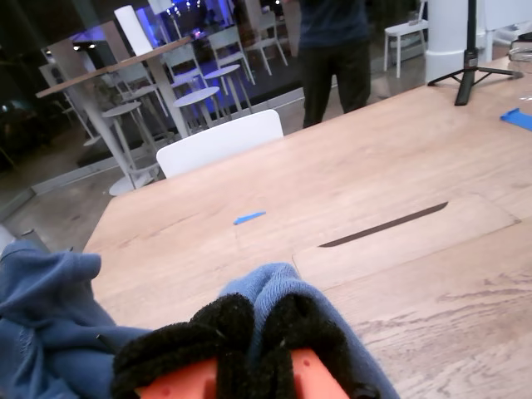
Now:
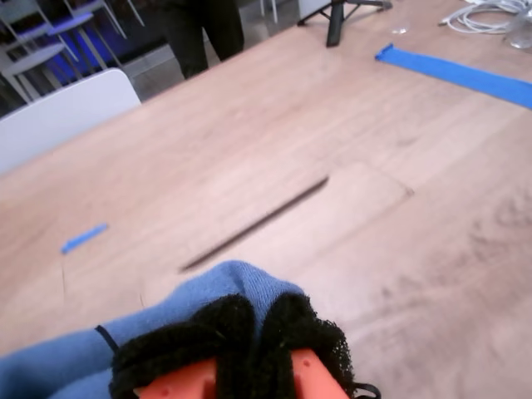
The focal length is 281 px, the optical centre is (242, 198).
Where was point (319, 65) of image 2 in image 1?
[446, 119]
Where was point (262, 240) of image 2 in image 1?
[386, 236]
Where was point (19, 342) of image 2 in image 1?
[209, 268]
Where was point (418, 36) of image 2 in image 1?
out of view
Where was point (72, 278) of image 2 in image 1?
[242, 239]
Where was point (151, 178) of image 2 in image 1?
[295, 187]
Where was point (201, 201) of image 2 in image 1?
[336, 206]
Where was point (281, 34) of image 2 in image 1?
[410, 91]
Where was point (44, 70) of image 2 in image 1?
[201, 105]
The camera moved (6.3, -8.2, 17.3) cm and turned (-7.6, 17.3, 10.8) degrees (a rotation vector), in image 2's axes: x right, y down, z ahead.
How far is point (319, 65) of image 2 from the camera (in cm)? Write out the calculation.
In image 1: (446, 119)
Lens distortion: small
Corrected for the turn = (446, 119) rotated by (7.6, -17.3, -10.8) degrees = (325, 65)
Disparity in x = 325 - 319 = 6 px, too small to triangulate
Depth ≈ 58.4 cm
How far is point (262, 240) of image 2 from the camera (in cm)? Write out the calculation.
In image 1: (386, 236)
Lens distortion: small
Corrected for the turn = (386, 236) rotated by (7.6, -17.3, -10.8) degrees = (291, 179)
Disparity in y = 179 - 240 = -61 px
Pixels from centre = 179 - 198 = -19 px
Depth = (focal length * move down - pixels from centre * move ahead) / disparity = (281 * (-8.2) - (-19) * 17.3) / (-61) = (-2304.2 - (-328.7)) / (-61) = -1975.5 / (-61) = 32.4 cm
